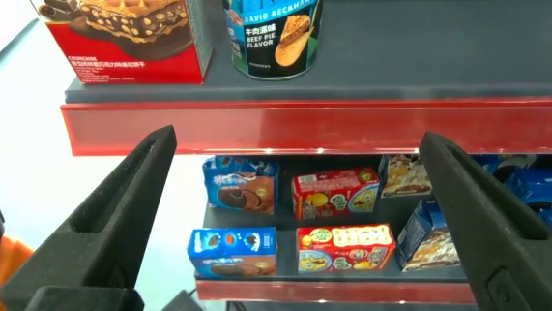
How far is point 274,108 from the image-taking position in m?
0.216

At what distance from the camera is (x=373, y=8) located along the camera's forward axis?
29.2 cm

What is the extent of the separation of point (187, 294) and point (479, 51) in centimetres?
95.9

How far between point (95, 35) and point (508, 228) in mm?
231

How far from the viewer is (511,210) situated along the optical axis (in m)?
0.088

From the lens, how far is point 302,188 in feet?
1.736

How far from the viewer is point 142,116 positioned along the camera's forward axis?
0.721 ft

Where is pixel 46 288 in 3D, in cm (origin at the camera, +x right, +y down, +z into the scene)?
(-4.7, 2.7, 6.4)

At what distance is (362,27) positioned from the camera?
0.271 m

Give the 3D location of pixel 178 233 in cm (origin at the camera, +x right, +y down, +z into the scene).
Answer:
(-35.1, 28.2, 113.0)

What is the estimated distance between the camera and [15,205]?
127.4cm

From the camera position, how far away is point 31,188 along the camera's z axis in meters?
1.310

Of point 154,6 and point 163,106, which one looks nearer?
point 154,6

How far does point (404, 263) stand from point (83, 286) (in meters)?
0.511

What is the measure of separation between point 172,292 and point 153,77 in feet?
3.102

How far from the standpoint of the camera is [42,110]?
1.578 metres

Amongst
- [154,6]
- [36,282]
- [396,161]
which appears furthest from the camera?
[396,161]

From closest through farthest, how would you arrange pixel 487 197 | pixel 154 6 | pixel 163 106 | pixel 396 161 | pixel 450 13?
pixel 487 197
pixel 154 6
pixel 163 106
pixel 450 13
pixel 396 161

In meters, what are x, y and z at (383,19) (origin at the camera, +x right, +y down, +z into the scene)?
(0.094, -0.119, 0.279)

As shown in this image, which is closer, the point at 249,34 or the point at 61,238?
the point at 61,238

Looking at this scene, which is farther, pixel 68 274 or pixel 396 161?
pixel 396 161

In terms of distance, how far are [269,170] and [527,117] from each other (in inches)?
14.65

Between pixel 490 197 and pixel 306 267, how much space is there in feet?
1.423
